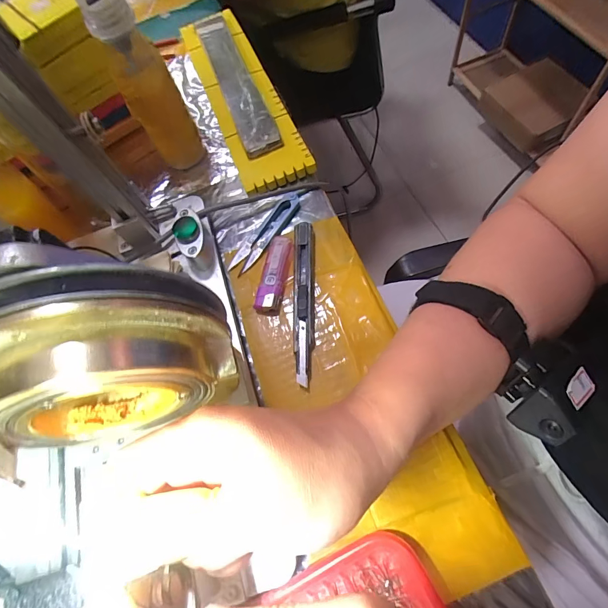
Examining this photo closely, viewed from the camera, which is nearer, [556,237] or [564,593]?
[556,237]

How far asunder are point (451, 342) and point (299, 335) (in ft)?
0.45

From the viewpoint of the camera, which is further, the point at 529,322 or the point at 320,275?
the point at 320,275

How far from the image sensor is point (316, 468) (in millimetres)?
153

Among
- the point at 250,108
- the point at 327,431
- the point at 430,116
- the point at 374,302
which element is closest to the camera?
the point at 327,431

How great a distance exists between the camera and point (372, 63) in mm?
917

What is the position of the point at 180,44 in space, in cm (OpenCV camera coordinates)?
(-18.9, -39.9, 56.1)

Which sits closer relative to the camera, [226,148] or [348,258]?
[348,258]

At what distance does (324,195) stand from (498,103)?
1220mm

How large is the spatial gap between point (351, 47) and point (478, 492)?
91.4 cm

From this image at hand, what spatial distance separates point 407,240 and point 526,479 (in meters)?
1.13

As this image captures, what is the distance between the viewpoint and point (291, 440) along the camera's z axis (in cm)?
15.7

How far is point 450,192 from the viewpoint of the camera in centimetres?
135.1

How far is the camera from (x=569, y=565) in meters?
0.35

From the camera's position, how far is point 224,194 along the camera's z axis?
41.5 centimetres

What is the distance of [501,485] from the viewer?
0.38m

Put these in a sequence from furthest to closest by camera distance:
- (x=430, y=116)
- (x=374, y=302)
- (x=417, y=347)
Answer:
1. (x=430, y=116)
2. (x=374, y=302)
3. (x=417, y=347)

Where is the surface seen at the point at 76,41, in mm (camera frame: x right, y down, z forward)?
(-216, -250, 347)

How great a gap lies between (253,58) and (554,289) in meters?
0.48

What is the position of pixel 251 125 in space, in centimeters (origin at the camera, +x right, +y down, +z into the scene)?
(-6.1, -20.7, 42.3)

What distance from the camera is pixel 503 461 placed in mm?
368

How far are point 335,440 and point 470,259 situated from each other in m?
0.17

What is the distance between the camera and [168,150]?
0.42 meters
